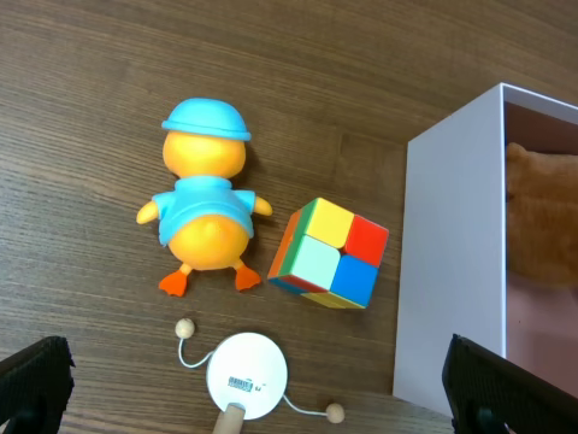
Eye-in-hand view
From the camera's spot, on which side of the plush should I tell someone to look for the colour cube at (326, 261), left or right?
Left
If this photo were rotated 180 degrees, would the plush end up left of centre?
Yes
